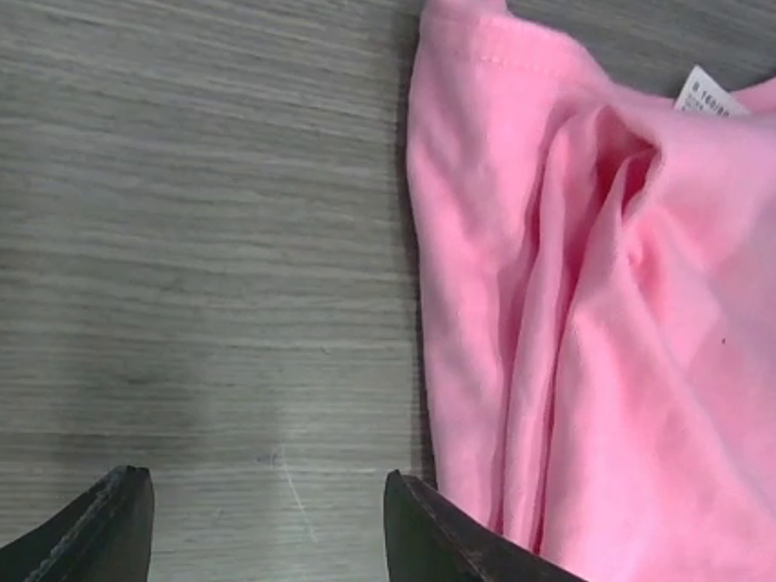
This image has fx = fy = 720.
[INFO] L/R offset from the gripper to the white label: 153 millimeters to the right
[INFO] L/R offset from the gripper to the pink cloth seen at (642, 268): 103 millimeters to the right
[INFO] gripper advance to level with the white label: 159 millimeters
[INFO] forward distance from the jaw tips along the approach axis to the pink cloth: 71 millimeters
